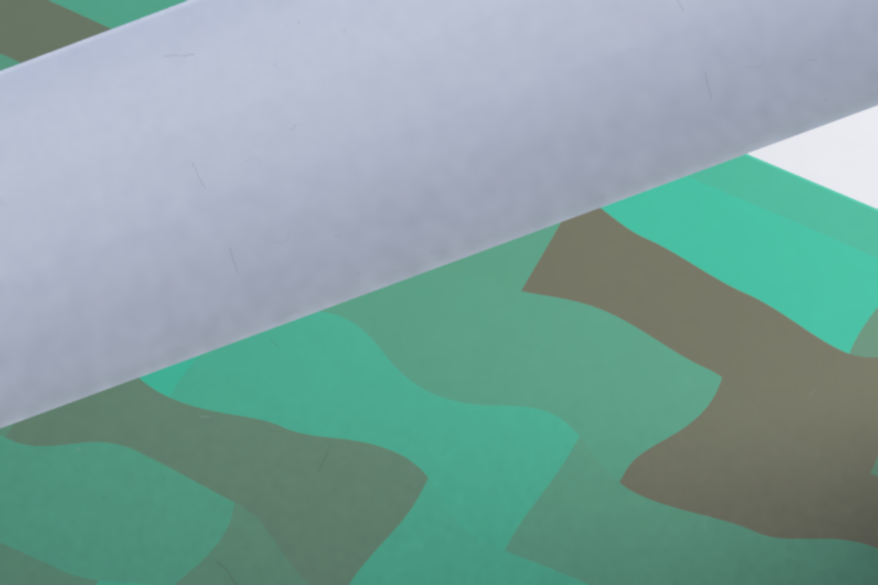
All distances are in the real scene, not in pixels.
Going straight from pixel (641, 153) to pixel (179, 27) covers 9 centimeters.
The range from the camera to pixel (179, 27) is 57 centimeters.
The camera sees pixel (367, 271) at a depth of 58 centimeters.
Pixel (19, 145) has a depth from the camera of 57 centimeters.
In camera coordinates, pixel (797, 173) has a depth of 171 centimeters.
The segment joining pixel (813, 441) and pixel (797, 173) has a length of 76 centimeters.
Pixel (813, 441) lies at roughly 96 centimeters from the camera.
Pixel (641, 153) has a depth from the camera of 57 centimeters.
